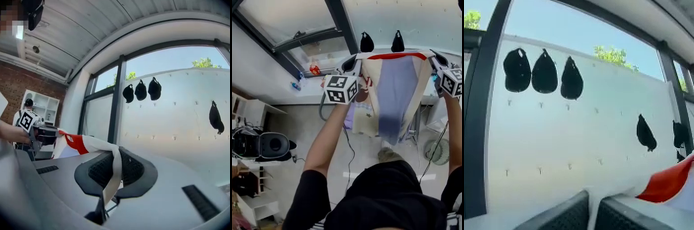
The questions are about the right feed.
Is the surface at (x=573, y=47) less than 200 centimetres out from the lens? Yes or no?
Yes

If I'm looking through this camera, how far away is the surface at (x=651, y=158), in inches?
41.6 inches

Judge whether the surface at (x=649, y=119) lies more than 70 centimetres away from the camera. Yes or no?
Yes

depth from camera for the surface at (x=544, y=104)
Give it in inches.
31.7 inches

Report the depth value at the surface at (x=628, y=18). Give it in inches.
50.2 inches

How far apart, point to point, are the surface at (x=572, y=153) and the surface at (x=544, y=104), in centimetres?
31.0 centimetres

